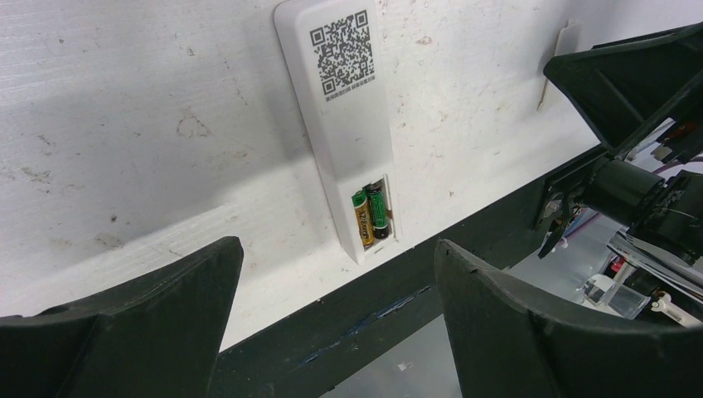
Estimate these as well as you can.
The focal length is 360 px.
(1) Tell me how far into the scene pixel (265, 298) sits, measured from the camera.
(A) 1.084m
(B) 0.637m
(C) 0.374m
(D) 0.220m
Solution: (D) 0.220m
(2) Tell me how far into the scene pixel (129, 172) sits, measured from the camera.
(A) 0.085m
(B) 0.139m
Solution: (B) 0.139m
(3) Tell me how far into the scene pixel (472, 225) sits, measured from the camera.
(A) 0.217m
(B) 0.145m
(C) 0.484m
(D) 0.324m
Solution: (D) 0.324m
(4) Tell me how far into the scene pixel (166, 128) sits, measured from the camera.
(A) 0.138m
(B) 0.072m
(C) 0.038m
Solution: (A) 0.138m
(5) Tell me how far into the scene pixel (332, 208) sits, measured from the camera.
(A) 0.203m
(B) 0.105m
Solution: (A) 0.203m
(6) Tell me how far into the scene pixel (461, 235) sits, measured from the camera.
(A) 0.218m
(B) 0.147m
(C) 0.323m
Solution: (C) 0.323m
